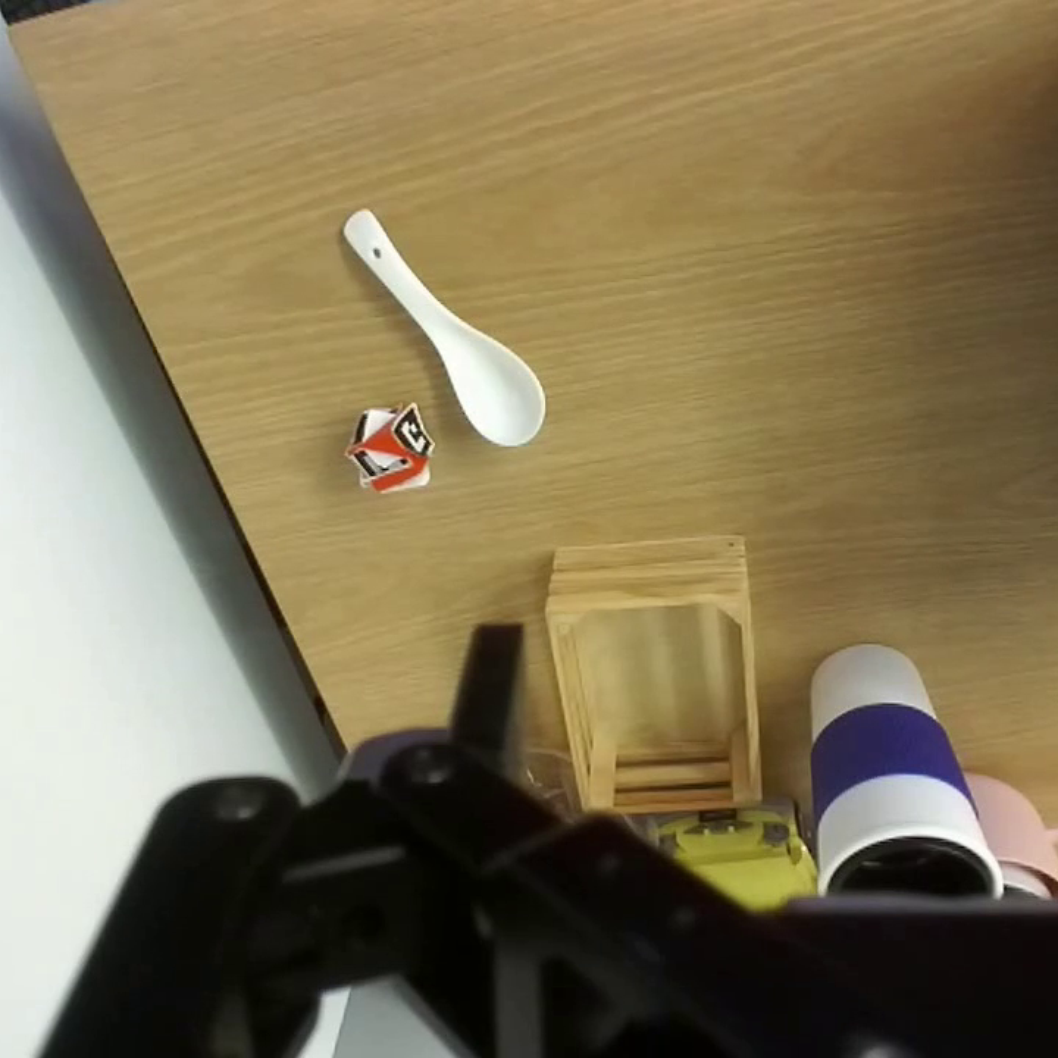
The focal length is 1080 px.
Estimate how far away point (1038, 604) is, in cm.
64.3
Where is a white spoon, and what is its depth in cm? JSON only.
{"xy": [462, 337], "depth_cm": 54.7}
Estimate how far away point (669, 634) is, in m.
0.666
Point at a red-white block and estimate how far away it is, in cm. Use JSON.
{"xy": [391, 447], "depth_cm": 56.5}
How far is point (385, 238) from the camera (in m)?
0.528
